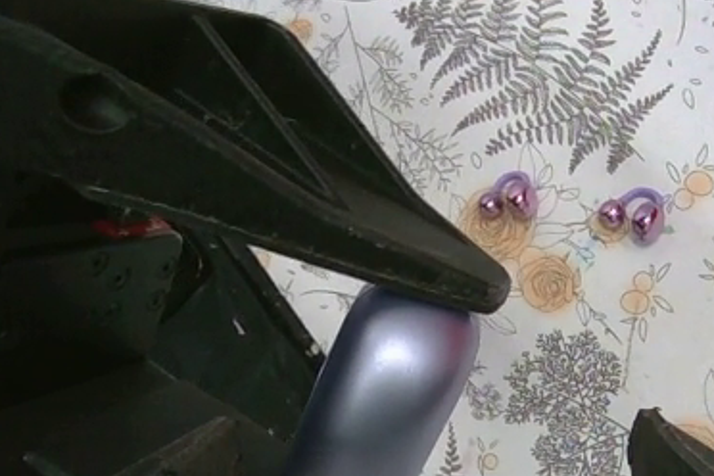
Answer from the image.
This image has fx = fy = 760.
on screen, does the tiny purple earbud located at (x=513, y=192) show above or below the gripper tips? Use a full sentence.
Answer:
The tiny purple earbud located at (x=513, y=192) appears above the gripper tips in the frame.
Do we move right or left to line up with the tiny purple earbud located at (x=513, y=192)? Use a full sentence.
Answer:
To bring the tool in line with the tiny purple earbud located at (x=513, y=192), nudge it right.
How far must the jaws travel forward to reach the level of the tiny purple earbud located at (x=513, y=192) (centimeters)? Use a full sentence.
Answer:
The axial distance from the jaws to the tiny purple earbud located at (x=513, y=192) is 20.3 cm.
